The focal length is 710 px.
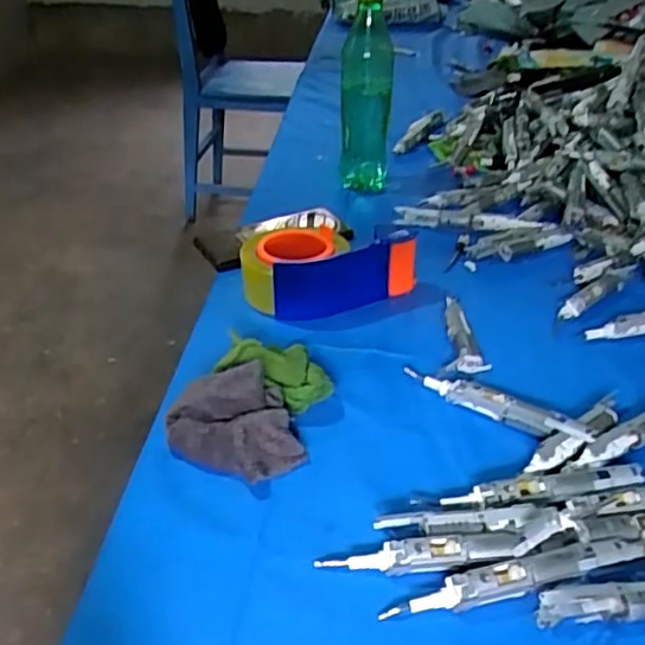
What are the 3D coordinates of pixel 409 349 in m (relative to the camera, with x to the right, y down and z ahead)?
(0.075, 0.023, 0.609)

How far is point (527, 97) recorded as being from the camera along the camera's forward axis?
951 mm

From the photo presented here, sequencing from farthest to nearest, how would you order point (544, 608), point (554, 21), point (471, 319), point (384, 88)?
1. point (554, 21)
2. point (384, 88)
3. point (471, 319)
4. point (544, 608)

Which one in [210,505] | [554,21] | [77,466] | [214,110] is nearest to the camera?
[210,505]

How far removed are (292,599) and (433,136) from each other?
0.757 m

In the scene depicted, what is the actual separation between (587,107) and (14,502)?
1.150m

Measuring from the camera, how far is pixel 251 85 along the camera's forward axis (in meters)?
2.016

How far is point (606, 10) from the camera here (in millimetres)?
1609

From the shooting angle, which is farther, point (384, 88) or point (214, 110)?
point (214, 110)

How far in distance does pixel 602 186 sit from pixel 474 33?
0.971m

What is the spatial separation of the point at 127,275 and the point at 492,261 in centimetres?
141.7

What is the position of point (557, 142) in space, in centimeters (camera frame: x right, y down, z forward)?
(29.5, -22.5, 88.9)

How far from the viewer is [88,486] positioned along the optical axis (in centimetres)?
132.7

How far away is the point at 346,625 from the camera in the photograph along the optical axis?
397 millimetres

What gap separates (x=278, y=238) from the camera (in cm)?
66.8

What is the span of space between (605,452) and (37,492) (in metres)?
1.132

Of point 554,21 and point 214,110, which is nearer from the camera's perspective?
point 554,21

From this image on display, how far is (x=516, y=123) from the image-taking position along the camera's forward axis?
0.918 m

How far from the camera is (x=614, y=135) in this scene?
838mm

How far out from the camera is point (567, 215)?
2.532 ft

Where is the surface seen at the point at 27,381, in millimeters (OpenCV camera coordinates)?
(-669, 133, 1597)

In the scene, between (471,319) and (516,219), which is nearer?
(471,319)

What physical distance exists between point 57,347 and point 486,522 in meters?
1.479
